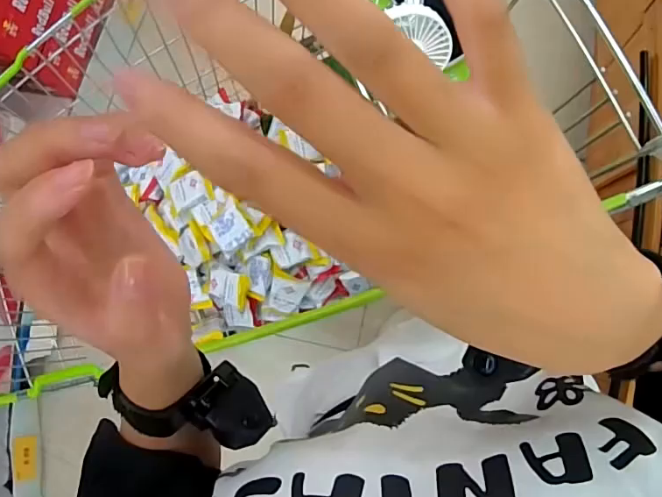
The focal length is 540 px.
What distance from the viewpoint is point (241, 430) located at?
0.276m

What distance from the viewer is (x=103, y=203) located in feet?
0.657

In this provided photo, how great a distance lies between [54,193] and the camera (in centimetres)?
12.8

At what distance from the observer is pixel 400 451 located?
0.845 ft

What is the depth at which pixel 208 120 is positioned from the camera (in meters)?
0.125

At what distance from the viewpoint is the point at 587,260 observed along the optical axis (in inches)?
5.38

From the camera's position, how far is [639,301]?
0.148 m

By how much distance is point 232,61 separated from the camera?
116mm

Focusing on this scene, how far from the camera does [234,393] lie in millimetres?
283
